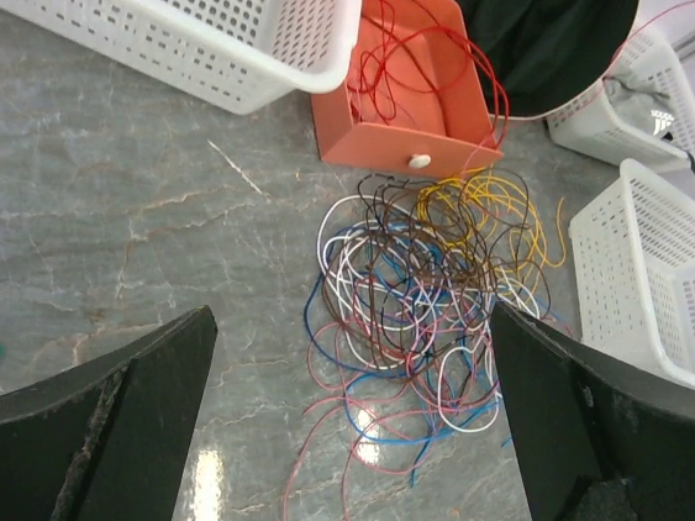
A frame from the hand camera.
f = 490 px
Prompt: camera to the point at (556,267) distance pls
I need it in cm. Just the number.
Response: 59.6

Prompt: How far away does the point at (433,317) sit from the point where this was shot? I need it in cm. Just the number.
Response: 44.5

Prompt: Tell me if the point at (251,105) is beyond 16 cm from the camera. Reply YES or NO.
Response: YES

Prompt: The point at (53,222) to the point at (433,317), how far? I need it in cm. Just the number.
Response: 30.9

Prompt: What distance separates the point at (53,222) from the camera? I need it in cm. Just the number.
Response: 30.6

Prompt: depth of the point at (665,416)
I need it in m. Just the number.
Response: 0.065

